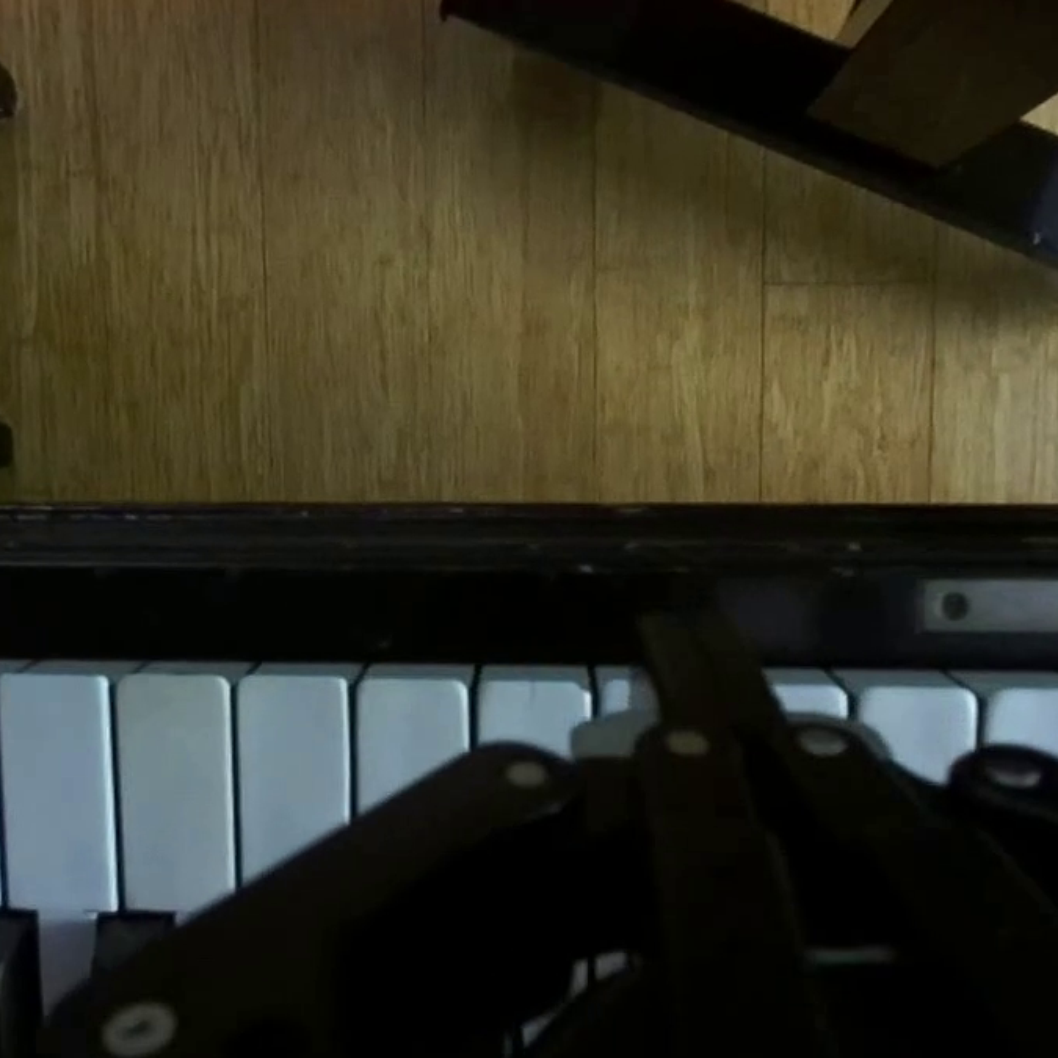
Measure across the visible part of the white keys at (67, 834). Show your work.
Real size: about 2.2 cm
Endpoints: (4, 837), (114, 833)
Apparent size = sqrt((114 - 4)^2 + (837 - 833)^2) = 110 px
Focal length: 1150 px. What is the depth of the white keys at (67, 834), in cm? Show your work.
Distance = focal length * real size / apparent size = 1150 * 2.2 / 110 = 23.0 cm
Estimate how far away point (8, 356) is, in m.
0.957
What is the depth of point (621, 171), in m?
0.924
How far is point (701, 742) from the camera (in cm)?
12.9
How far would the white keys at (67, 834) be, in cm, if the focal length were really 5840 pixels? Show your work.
Distance = focal length * real size / apparent size = 5840 * 2.2 / 110 = 116.8 cm
